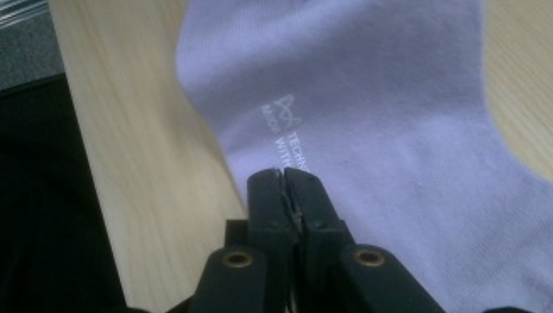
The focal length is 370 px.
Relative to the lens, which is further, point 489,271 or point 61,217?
point 61,217

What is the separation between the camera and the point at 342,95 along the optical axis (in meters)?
0.13

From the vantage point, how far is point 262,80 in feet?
0.40

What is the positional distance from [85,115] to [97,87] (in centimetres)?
1.3

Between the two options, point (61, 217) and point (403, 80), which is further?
point (61, 217)

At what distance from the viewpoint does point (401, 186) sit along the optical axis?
0.12 m

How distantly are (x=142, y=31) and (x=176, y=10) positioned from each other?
17 mm

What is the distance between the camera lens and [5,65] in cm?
93.4

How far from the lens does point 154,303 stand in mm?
105

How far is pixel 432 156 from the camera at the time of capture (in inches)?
4.95

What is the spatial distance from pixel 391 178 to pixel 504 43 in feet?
0.24

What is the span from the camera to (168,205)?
11.8 cm

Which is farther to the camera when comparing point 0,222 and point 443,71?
point 0,222

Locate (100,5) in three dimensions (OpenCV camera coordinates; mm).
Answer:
(-77, -66, 158)

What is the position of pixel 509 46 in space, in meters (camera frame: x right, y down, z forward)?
(0.086, -0.041, 0.146)

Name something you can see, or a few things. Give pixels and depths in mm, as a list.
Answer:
- sock (377,98): 128 mm

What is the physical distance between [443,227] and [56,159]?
0.24 metres

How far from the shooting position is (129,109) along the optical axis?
134mm
